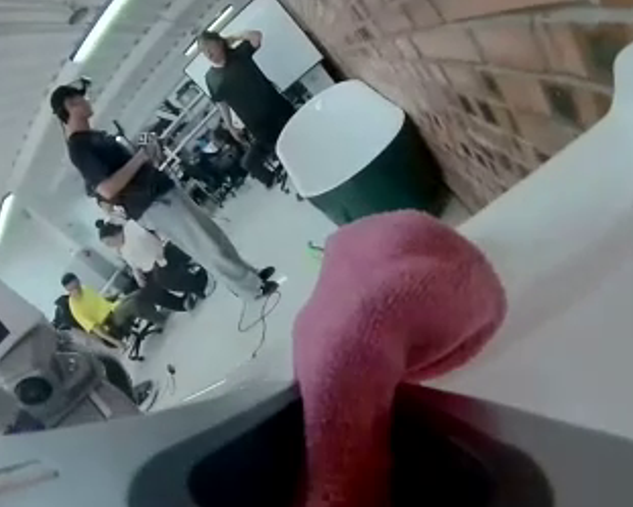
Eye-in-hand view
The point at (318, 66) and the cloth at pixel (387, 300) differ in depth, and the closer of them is the cloth at pixel (387, 300).
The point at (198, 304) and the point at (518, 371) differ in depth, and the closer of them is the point at (518, 371).
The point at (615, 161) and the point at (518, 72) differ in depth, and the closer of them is the point at (615, 161).
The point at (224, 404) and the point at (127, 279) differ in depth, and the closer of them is the point at (224, 404).
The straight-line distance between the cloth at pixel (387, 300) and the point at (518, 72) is 0.323 m.
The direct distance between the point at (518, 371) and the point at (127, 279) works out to 4.194 m.
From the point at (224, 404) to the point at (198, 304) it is 3.541 m.
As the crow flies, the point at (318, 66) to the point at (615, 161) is 3.446 m.
